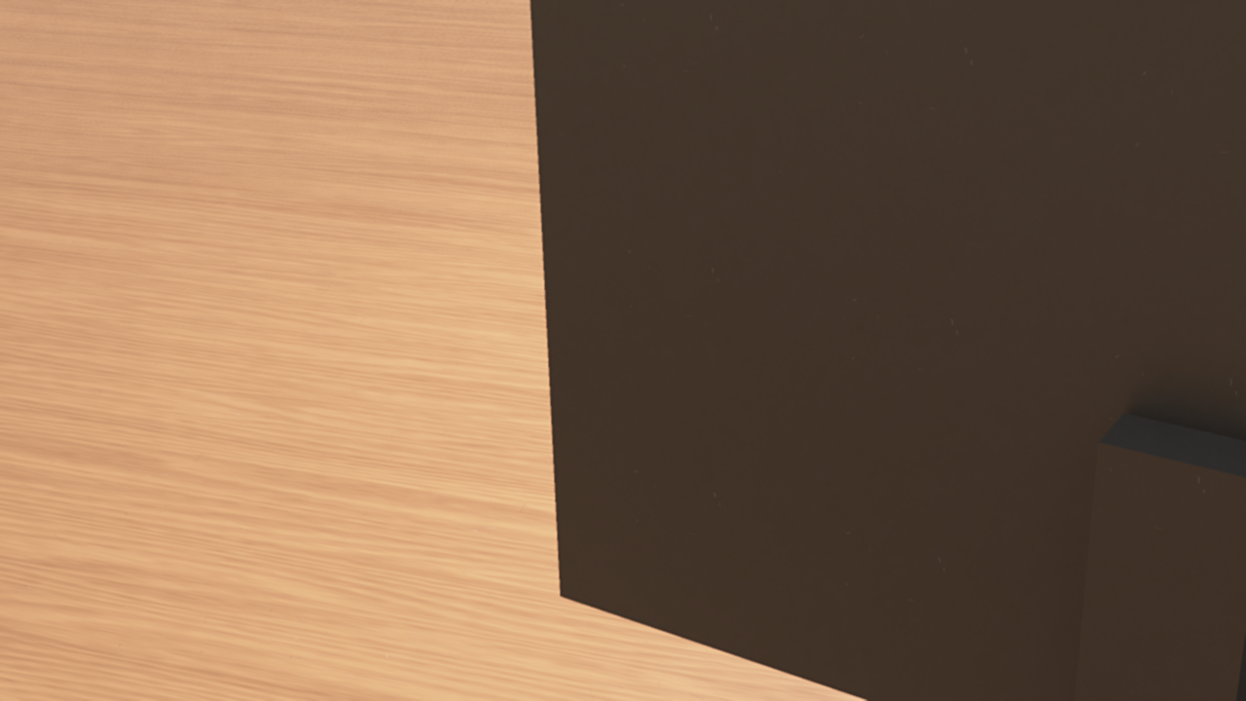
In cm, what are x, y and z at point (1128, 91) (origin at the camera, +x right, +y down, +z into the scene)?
(16.3, -8.3, 57.8)

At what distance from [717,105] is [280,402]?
2.258ft

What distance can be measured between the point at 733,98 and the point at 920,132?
7.5 centimetres

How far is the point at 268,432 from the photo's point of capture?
48.83 inches

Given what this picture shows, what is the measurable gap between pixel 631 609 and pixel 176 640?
0.341 m

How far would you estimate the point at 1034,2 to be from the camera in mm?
584

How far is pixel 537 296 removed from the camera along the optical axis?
4.743ft

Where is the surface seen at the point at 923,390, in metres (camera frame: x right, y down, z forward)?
(0.111, 0.015, 0.663)

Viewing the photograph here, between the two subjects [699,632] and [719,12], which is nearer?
[719,12]

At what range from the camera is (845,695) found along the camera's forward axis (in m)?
0.945

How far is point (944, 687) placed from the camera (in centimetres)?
70.8

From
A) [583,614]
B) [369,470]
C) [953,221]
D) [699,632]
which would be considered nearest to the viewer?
[953,221]

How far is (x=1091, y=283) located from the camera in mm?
610

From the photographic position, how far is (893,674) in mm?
720

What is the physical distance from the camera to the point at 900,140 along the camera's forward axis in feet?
2.067

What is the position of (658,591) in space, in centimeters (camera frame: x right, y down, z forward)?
(1.5, 10.4, 77.5)

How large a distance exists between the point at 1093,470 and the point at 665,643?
40.4cm

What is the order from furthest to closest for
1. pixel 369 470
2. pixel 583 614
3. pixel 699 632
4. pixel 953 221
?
1. pixel 369 470
2. pixel 583 614
3. pixel 699 632
4. pixel 953 221

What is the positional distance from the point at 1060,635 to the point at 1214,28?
0.773ft

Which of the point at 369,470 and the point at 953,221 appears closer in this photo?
the point at 953,221

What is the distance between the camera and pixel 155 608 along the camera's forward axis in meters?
1.041

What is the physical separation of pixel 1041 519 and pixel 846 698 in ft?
1.030
